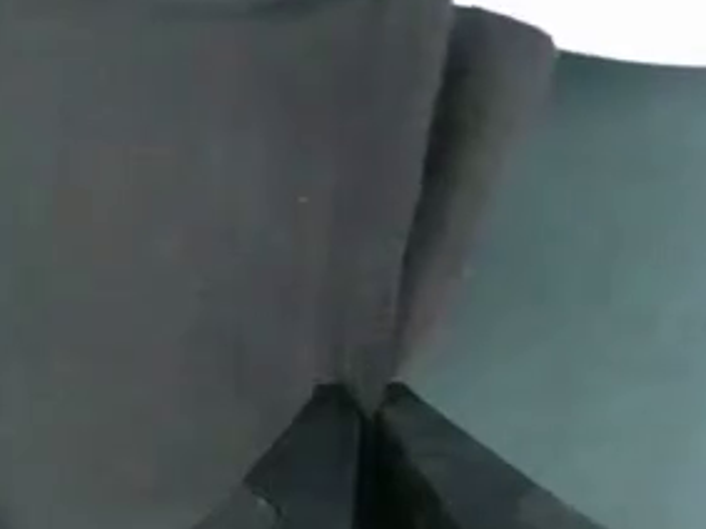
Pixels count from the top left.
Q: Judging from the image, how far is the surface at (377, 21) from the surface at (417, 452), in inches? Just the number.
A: 2.8
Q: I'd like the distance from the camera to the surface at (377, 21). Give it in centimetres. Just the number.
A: 12.6
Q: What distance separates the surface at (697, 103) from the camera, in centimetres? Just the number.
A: 14.8
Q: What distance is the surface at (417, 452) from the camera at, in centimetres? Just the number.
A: 8.3
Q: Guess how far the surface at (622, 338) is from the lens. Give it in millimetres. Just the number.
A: 153
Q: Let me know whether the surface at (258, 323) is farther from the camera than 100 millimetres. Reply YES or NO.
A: YES
